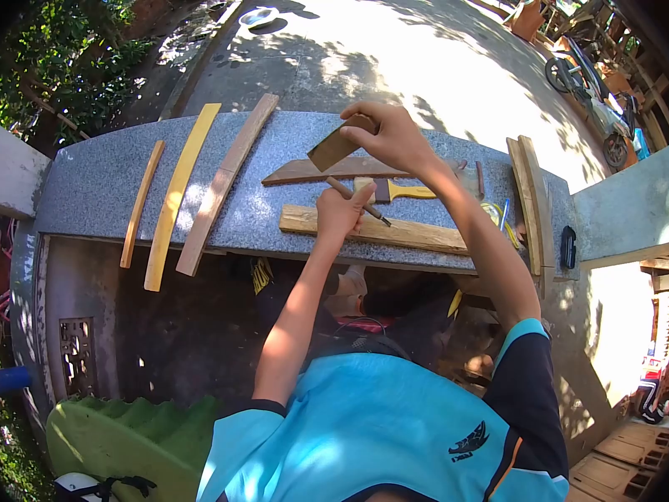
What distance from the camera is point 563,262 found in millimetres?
489

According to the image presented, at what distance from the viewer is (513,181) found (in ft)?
1.676

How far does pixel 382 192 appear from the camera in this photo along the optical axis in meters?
0.462

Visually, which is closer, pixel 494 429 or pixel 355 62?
pixel 494 429

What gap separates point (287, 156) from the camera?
1.545 ft

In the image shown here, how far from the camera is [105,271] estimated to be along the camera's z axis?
913mm

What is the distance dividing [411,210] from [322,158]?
208 millimetres

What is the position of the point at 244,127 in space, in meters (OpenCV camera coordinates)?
(-0.179, -0.251, 0.453)

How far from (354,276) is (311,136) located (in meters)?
0.520

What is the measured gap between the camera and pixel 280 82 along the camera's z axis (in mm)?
1570

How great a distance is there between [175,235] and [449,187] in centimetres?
46.6

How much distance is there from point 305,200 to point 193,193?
0.227 meters

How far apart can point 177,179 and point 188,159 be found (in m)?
0.049

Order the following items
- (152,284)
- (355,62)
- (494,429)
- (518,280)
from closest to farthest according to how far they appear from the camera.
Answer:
(494,429)
(518,280)
(152,284)
(355,62)

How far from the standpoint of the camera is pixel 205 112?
1.558 feet

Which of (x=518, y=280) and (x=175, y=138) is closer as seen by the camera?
(x=518, y=280)

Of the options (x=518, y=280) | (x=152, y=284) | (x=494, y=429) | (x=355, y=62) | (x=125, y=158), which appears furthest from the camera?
(x=355, y=62)

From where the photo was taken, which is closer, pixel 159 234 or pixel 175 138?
pixel 159 234

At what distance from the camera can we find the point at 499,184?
50.2 centimetres

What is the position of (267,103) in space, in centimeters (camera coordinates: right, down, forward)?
(-13.8, -31.2, 46.6)

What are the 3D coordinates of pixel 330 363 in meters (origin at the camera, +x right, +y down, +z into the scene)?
(-0.006, 0.181, 0.388)

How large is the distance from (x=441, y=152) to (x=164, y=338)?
1320 mm

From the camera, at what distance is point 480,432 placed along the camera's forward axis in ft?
0.544
